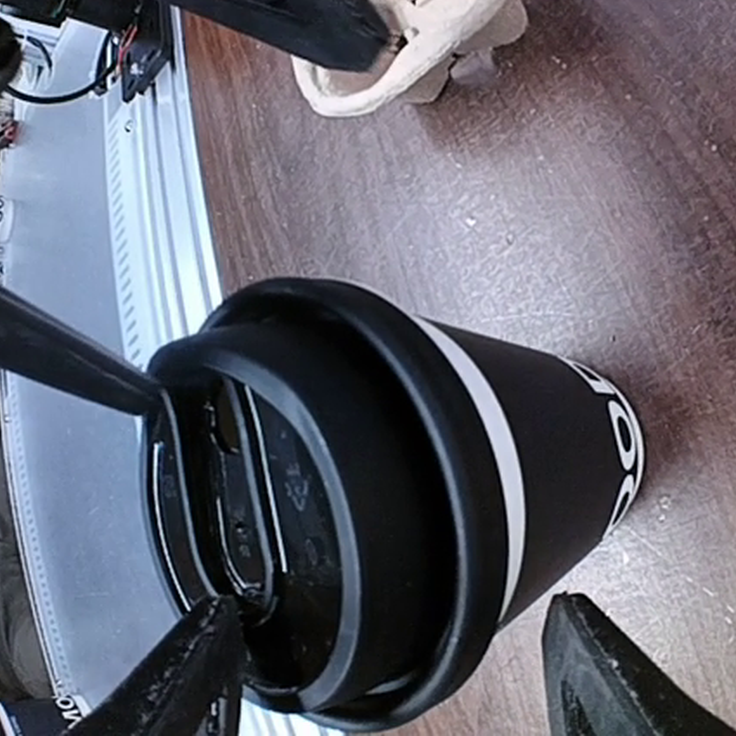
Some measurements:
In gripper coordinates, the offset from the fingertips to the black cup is 0 cm left, 4 cm up and 0 cm back.
